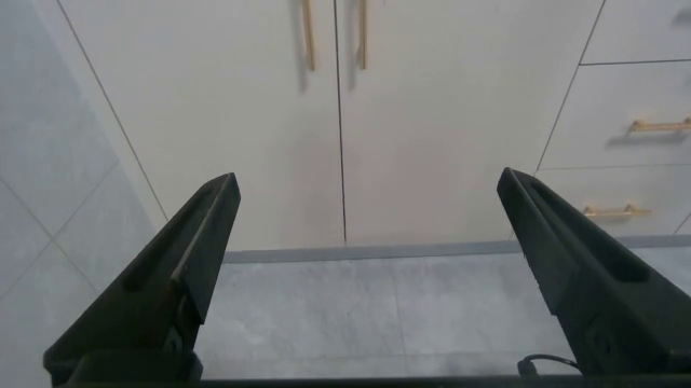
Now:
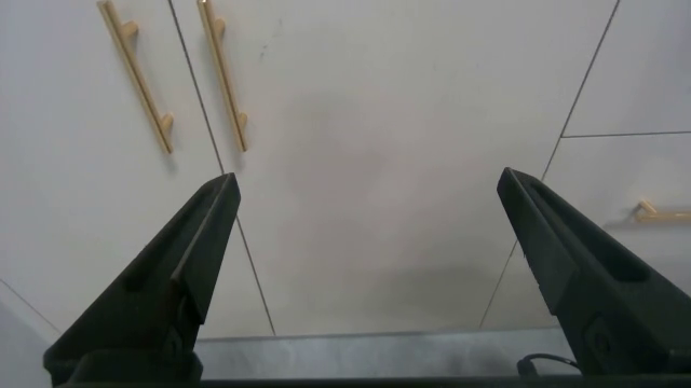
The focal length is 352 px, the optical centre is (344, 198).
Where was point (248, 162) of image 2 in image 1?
[361, 82]
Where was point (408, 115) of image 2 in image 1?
[469, 50]
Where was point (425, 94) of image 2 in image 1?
[482, 34]
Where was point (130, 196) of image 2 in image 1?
[269, 110]
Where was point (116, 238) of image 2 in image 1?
[247, 147]
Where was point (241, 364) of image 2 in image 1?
[308, 277]
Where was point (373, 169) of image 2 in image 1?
[441, 91]
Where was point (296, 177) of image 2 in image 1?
[388, 96]
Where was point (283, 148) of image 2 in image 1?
[384, 73]
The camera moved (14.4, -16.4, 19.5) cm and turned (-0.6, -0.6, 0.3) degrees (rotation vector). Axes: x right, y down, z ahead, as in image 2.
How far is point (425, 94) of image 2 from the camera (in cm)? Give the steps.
Match in image 1: (482, 34)
Lens distortion: small
With the camera's turn undone = (482, 34) rotated by (0.6, 0.6, -0.3) degrees = (486, 28)
Shift in y = 28 - 94 = -66 px
Pixels from centre = 28 - 198 = -170 px
Depth = (focal length * move down - pixels from centre * move ahead) / shift = (352 * (-16.4) - (-170) * 19.5) / (-66) = (-5772.8 - (-3315)) / (-66) = -2457.8 / (-66) = 37.2 cm
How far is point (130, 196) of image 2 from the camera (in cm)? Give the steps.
Match in image 1: (269, 110)
Lens distortion: small
With the camera's turn undone = (269, 110) rotated by (0.6, 0.6, -0.3) degrees = (272, 107)
Shift in x = 272 - 130 = 142 px
Pixels from centre = 272 - 344 = -72 px
Depth = (focal length * move right - pixels from centre * move ahead) / shift = (352 * 14.4 - (-72) * 19.5) / 142 = (5068.8 - (-1404)) / 142 = 6472.8 / 142 = 45.6 cm
